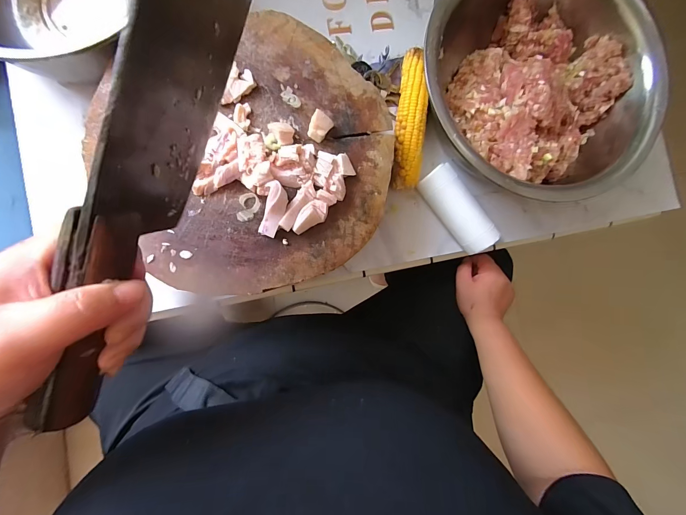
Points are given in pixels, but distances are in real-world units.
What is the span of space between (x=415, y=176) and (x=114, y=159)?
1.107 ft

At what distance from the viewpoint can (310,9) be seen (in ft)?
1.416

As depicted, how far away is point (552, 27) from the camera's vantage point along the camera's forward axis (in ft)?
1.369

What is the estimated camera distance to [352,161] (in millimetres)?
336

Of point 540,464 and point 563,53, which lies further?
point 563,53

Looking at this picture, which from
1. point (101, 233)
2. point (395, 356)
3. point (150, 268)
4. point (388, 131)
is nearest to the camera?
point (101, 233)

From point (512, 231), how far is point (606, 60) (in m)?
0.243

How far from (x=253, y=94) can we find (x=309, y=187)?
0.118 metres

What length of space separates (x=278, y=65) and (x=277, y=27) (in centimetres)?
4.2

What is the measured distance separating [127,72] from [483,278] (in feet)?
1.438

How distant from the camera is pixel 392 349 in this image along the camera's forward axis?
1.412 feet

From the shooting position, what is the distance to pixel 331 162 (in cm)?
32.3

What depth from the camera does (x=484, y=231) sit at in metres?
0.409

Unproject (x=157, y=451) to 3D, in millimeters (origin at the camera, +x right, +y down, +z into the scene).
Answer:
(-120, 125, 199)

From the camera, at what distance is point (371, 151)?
1.116ft

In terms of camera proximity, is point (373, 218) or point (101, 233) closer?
point (101, 233)

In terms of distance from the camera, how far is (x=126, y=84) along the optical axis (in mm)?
132

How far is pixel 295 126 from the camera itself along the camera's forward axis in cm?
33.2

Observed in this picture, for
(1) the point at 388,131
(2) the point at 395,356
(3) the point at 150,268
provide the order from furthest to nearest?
(2) the point at 395,356, (1) the point at 388,131, (3) the point at 150,268

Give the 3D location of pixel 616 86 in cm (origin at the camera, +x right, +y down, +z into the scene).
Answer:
(35.9, -22.4, 40.3)

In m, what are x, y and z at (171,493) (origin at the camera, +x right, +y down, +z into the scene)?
(-0.097, 0.134, 0.174)

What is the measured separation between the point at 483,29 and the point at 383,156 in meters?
0.349
